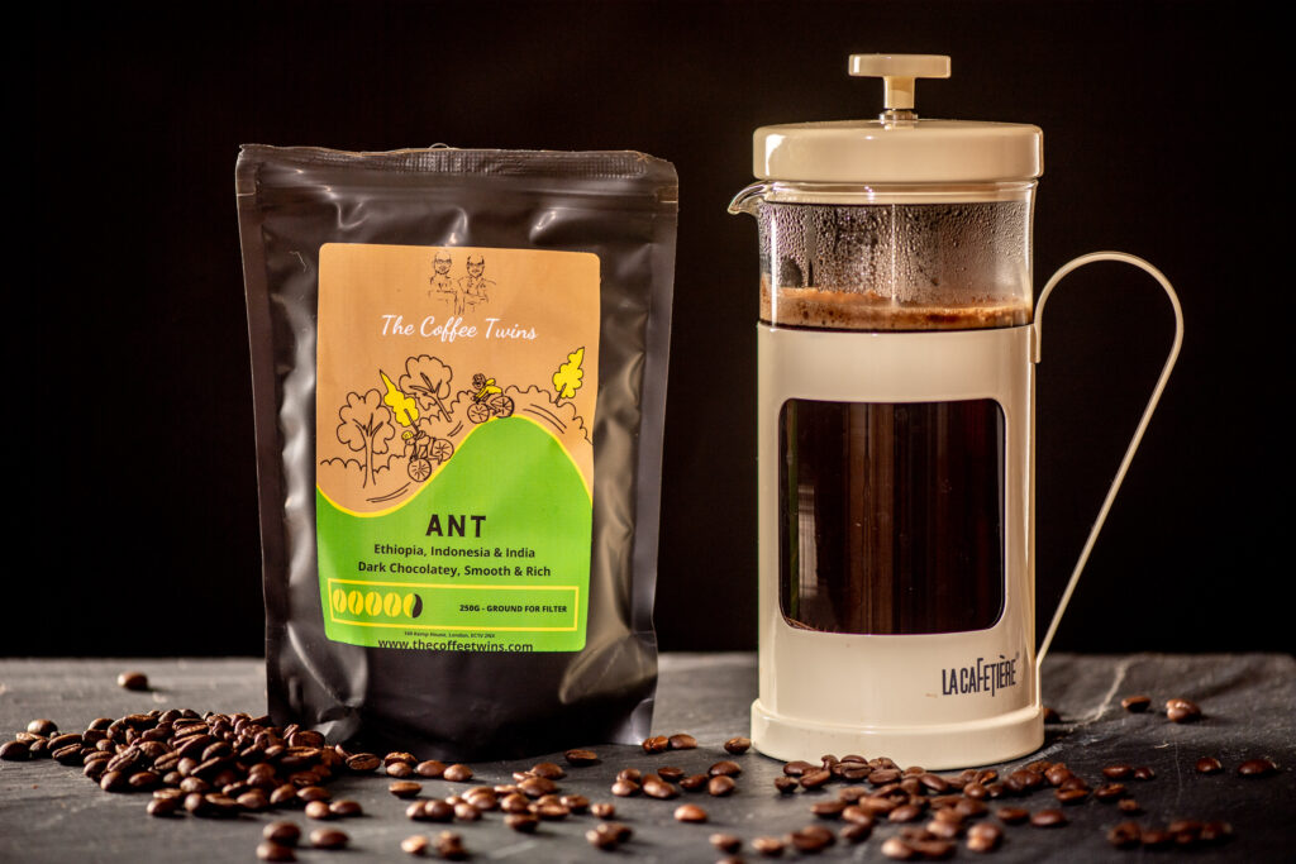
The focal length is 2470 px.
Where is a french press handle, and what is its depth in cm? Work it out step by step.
Location: (1140, 424)
Edge pixels: (1039, 664), (1125, 253)
Apparent size = sqrt((1125 - 1039)^2 + (664 - 253)^2) = 420 px
Physical size ≈ 14.9 cm
Distance = focal length * physical size / apparent size = 2470 * 14.9 / 420 = 87.6 cm
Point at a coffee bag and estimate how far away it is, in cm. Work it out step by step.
Location: (460, 440)
Edge pixels: (448, 151), (470, 757)
Apparent size = sqrt((470 - 448)^2 + (757 - 151)^2) = 606 px
Physical size ≈ 21.7 cm
Distance = focal length * physical size / apparent size = 2470 * 21.7 / 606 = 88.4 cm
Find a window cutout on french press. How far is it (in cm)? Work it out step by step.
Location: (891, 516)
Edge pixels: (885, 404), (896, 633)
Apparent size = sqrt((896 - 885)^2 + (633 - 404)^2) = 229 px
Physical size ≈ 7.9 cm
Distance = focal length * physical size / apparent size = 2470 * 7.9 / 229 = 85.2 cm
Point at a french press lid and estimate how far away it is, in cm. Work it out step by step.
Location: (899, 141)
Edge pixels: (756, 141), (1040, 138)
Apparent size = sqrt((1040 - 756)^2 + (141 - 138)^2) = 284 px
Physical size ≈ 9.7 cm
Distance = focal length * physical size / apparent size = 2470 * 9.7 / 284 = 84.4 cm
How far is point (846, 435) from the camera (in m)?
0.854
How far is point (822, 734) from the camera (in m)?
0.870
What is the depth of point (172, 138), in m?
1.058
